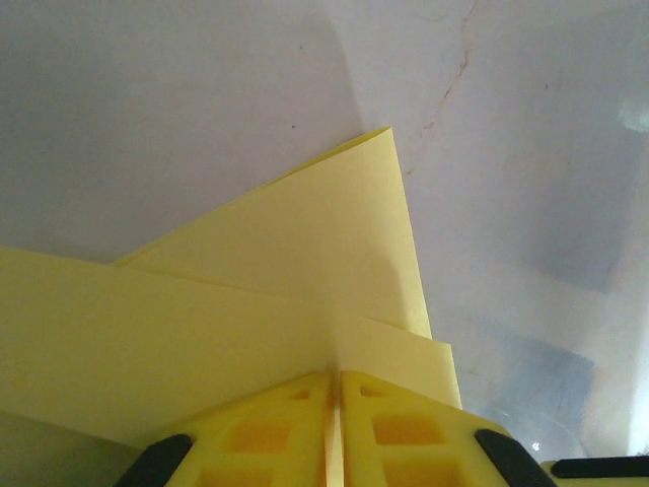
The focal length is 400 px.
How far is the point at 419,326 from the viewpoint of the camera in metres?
0.111

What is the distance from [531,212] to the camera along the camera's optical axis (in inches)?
5.43

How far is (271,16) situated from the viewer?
6.5 centimetres

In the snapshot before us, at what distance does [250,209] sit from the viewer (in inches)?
2.80

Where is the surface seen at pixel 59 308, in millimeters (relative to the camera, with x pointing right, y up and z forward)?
(-38, -9, 56)

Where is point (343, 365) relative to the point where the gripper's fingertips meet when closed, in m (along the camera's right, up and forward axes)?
(0.003, 0.006, 0.000)

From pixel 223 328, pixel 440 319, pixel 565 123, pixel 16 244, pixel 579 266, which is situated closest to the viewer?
pixel 16 244

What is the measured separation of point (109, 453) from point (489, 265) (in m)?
0.112

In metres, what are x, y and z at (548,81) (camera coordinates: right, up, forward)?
(0.070, 0.051, 0.125)

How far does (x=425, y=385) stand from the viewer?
0.117m

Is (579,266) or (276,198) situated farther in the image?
(579,266)

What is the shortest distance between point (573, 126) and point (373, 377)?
0.121 meters

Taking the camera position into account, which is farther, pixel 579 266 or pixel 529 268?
pixel 579 266

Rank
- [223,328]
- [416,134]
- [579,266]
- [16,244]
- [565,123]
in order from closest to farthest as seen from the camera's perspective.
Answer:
[16,244] < [223,328] < [416,134] < [565,123] < [579,266]

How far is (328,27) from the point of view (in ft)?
0.238

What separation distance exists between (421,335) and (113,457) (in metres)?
0.079

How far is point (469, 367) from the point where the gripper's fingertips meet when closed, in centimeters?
6.5

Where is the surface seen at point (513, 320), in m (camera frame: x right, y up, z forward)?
(0.071, -0.029, 0.149)

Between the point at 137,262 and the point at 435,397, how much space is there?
99mm

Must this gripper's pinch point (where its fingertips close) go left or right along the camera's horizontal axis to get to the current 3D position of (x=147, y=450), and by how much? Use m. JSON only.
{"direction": "left", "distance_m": 0.028}

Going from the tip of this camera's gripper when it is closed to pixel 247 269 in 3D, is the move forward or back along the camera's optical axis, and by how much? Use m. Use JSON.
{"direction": "back", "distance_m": 0.020}

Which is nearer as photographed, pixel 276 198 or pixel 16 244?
pixel 16 244

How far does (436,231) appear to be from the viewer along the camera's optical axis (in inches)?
4.21

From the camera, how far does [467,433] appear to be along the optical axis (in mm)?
62

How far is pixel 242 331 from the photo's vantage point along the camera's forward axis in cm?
7.6

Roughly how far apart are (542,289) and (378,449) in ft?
0.421

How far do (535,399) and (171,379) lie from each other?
6.94 inches
